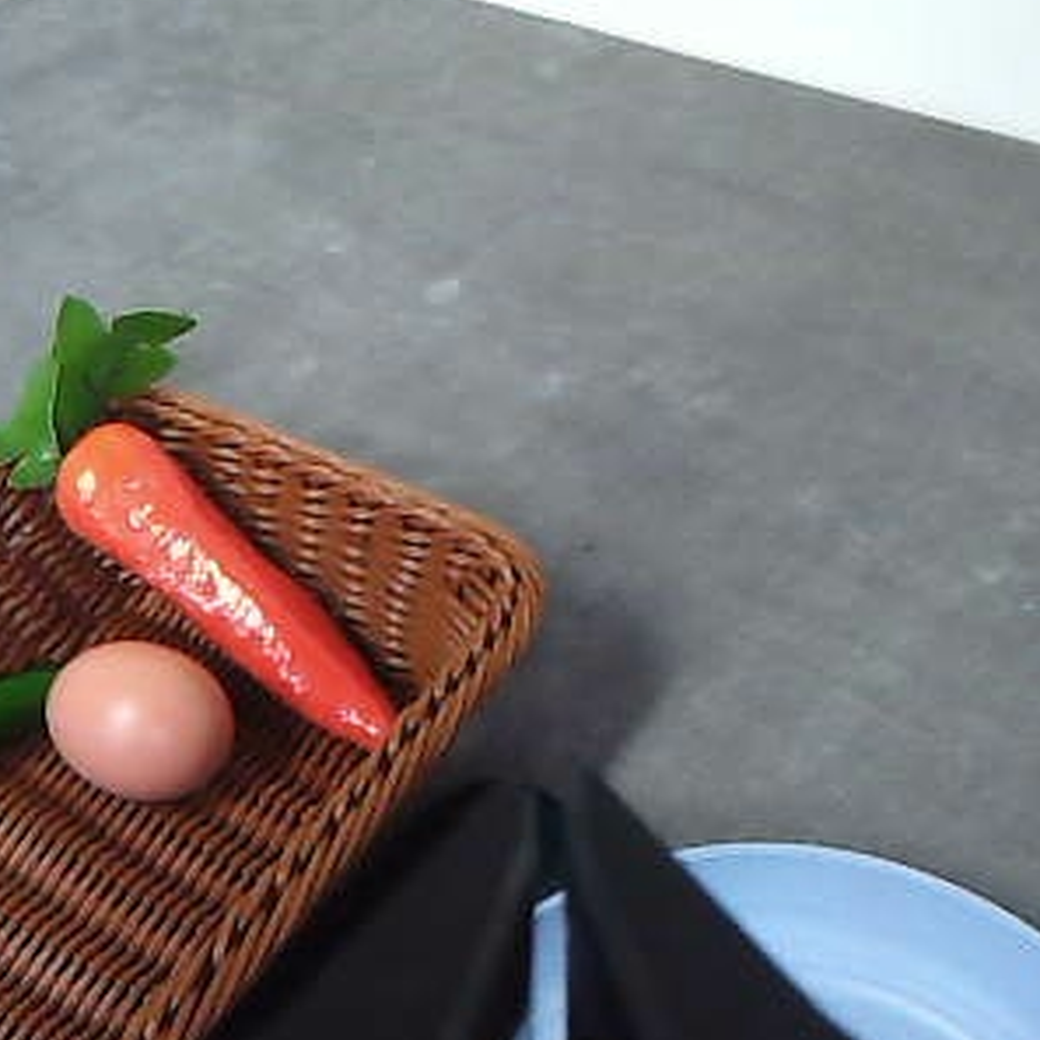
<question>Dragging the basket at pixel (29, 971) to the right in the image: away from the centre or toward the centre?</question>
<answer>toward the centre</answer>
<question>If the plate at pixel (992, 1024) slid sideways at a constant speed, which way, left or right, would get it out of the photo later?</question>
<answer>left</answer>
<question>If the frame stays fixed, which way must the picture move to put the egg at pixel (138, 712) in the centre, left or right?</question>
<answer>right</answer>
